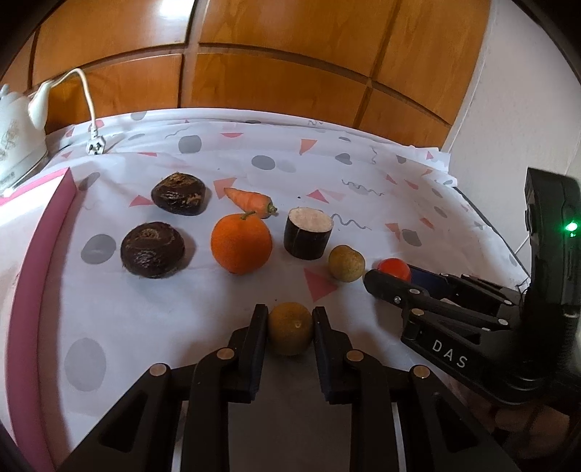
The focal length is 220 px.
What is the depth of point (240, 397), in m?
0.066
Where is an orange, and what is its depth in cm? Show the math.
Position in the image: (240, 241)
Opposite edges: (211, 250), (270, 236)
Apparent size = sqrt((270 - 211)^2 + (250 - 236)^2) = 61 px
Physical size: about 3.8 cm
Depth = focal length * physical size / apparent size = 220 * 3.8 / 61 = 13.7 cm
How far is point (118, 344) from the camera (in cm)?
8.7
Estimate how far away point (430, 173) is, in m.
0.418
